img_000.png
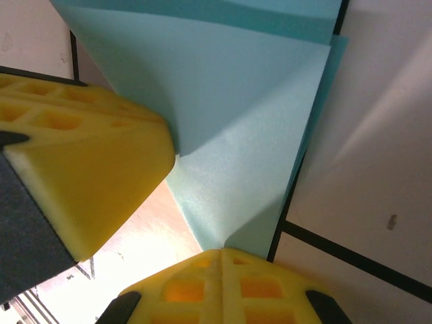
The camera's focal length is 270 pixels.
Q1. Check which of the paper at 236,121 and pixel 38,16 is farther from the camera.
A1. pixel 38,16

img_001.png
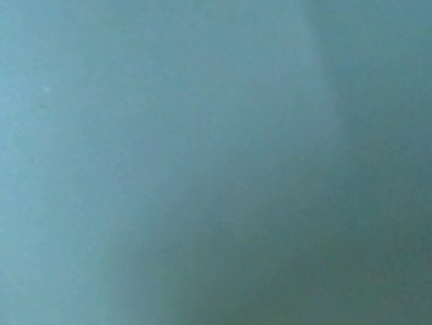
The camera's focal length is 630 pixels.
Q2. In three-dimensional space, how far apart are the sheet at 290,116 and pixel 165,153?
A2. 1.9 cm

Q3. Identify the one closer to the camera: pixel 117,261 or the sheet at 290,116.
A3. the sheet at 290,116

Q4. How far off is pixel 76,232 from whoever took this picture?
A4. 9.9 cm

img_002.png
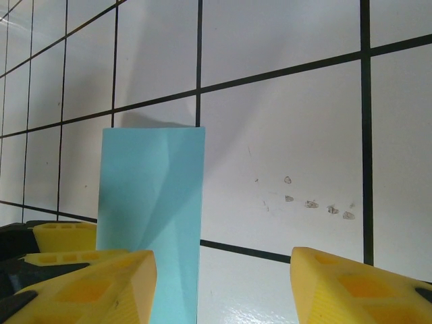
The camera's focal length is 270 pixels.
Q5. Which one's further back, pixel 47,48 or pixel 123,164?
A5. pixel 47,48

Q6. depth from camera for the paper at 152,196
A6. 20.0 cm

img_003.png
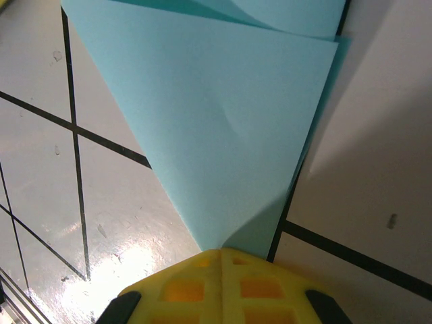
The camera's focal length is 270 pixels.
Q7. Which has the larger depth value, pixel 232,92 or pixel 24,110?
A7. pixel 24,110

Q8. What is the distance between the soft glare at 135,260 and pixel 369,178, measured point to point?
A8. 10.8 cm

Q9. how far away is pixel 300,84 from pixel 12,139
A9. 18.0 cm

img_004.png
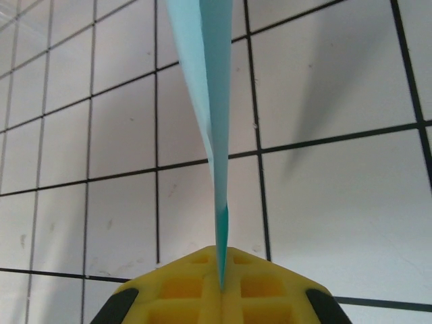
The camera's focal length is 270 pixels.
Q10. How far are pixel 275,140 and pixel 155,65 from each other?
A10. 15.3 cm

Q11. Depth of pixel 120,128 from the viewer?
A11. 28.0 cm

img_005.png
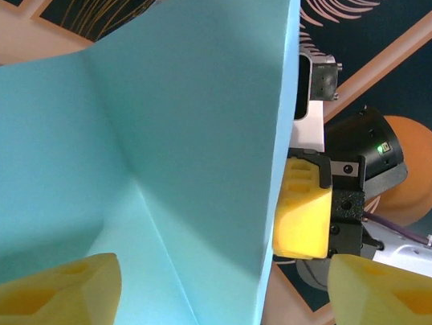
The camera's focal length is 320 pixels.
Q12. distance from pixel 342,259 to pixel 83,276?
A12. 6.8 cm

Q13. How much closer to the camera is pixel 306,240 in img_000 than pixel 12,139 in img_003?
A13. 9.2 cm

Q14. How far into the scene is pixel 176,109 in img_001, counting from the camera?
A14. 8.2 cm

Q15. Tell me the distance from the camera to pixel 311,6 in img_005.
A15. 65.9 cm

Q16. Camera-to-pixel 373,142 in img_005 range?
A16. 26.2 cm

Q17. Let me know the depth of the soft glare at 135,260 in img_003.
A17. 12.7 cm

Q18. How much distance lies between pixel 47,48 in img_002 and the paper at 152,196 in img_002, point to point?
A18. 27.2 cm

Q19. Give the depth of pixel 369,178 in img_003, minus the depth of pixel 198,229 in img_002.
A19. -11.4 cm

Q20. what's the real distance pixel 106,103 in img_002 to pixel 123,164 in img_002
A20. 7.1 cm

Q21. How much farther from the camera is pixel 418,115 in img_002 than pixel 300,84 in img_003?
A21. 4.8 cm

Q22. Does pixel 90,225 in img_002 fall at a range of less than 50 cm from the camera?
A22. yes

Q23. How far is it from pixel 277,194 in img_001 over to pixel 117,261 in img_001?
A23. 3.1 cm

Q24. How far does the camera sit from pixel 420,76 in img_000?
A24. 5.0 cm

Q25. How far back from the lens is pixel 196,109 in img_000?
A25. 7.7 cm

